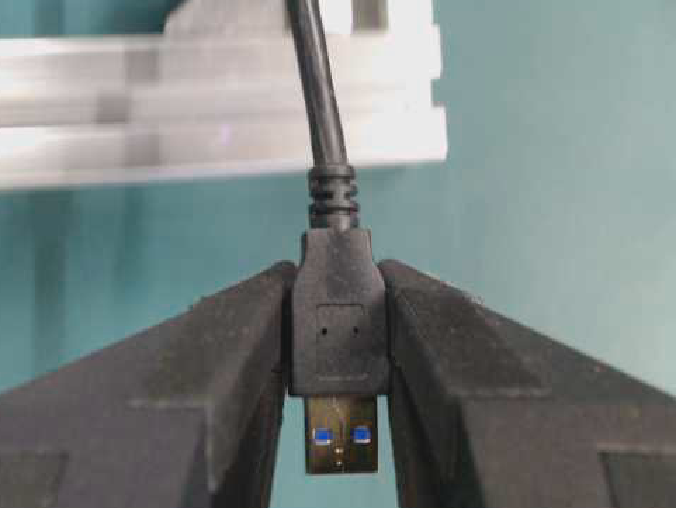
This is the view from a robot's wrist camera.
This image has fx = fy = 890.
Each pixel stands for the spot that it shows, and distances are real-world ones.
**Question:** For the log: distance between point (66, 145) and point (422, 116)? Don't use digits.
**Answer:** eight centimetres

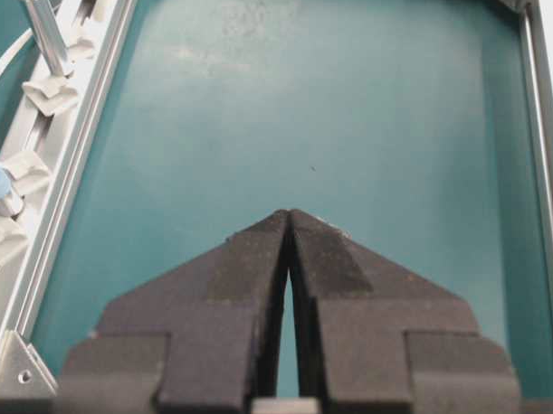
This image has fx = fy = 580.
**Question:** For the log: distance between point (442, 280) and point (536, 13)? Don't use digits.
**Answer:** nineteen centimetres

